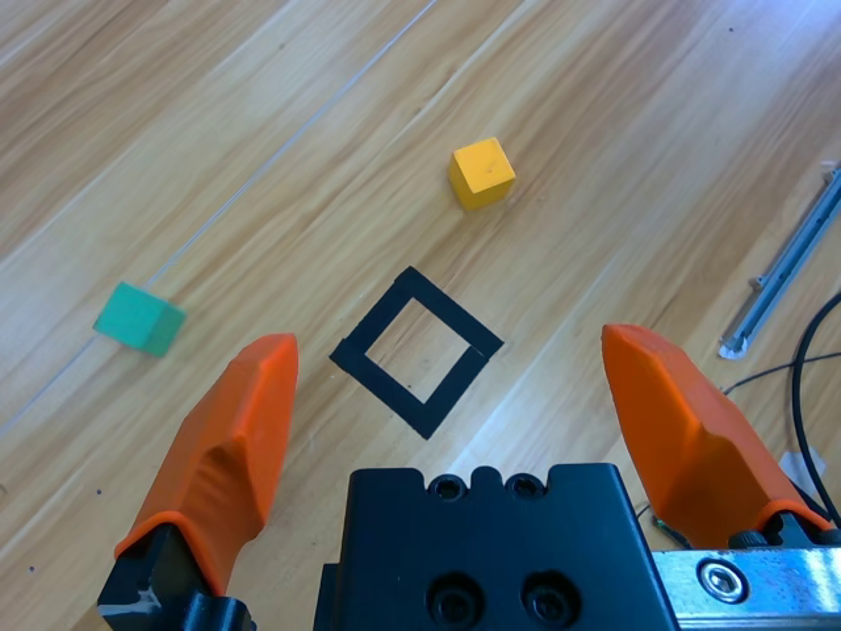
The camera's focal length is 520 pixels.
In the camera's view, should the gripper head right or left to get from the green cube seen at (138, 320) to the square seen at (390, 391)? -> Right
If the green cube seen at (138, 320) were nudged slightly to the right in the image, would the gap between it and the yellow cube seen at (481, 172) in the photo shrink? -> Yes
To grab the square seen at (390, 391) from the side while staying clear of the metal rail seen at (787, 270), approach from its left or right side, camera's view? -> Left
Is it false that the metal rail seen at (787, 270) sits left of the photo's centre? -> Yes
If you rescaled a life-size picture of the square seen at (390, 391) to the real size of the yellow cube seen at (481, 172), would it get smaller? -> Yes
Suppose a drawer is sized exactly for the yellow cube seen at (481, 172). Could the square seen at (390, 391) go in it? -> No
